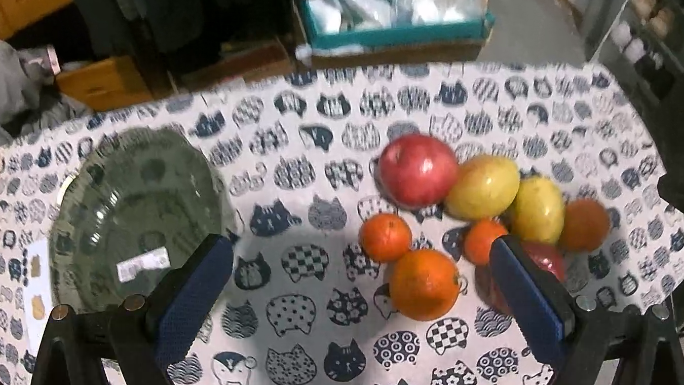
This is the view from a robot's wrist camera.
**Question:** If someone looks at a mirrored copy of this photo, which side, left or right, should they search for the large yellow-green fruit @ (x=486, y=187)?
**Answer:** left

**Question:** Which way, right or left, would the red fruit @ (x=545, y=255) travel in the picture if someone kicked it straight at the red apple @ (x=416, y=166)?
**Answer:** left

**Question:** Does a push to the left in the image carry the red apple away from or toward the red fruit @ (x=545, y=255)?
**Answer:** away from

**Question:** If detections are sorted by top-left-origin y in descending order, which comes first, the red fruit @ (x=545, y=255) or the large yellow-green fruit @ (x=486, y=187)?
**Answer:** the red fruit

